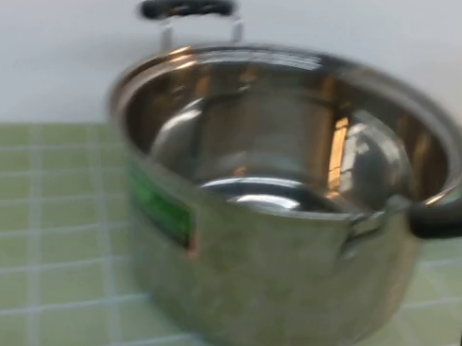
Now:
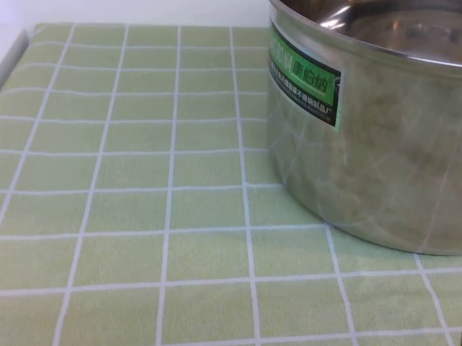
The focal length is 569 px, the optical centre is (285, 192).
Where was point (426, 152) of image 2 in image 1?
[275, 275]
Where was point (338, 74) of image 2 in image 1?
[192, 211]
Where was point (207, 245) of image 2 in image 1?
out of view
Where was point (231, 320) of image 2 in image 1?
out of view
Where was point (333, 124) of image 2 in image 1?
[191, 250]
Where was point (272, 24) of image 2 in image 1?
[129, 156]
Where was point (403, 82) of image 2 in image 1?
[249, 222]
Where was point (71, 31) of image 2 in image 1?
out of view
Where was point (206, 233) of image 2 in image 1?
out of view
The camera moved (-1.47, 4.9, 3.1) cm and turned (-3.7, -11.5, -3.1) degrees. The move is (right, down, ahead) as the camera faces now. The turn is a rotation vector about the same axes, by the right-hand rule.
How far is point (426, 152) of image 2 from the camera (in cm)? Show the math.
Same point in image 1: (275, 275)
Lens distortion: small
Corrected for the turn = (275, 275) rotated by (3.7, 11.5, 3.1) degrees = (386, 241)
Shift in y = 241 − 152 = 89 px
Pixels from centre = 241 − 192 = 49 px
Depth = (focal length × move down − pixels from centre × move ahead) / shift = (569 × 4.9 − 49 × 3.1) / 89 = (2788.1 − 151.9) / 89 = 2636.2 / 89 = 29.6 cm
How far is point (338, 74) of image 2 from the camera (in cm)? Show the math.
Same point in image 1: (192, 211)
Lens distortion: small
Corrected for the turn = (192, 211) rotated by (3.7, 11.5, 3.1) degrees = (307, 172)
Shift in y = 172 − 74 = 98 px
Pixels from centre = 172 − 192 = -20 px
Depth = (focal length × move down − pixels from centre × move ahead) / shift = (569 × 4.9 − (-20) × 3.1) / 98 = (2788.1 − (-62)) / 98 = 2850.1 / 98 = 29.1 cm
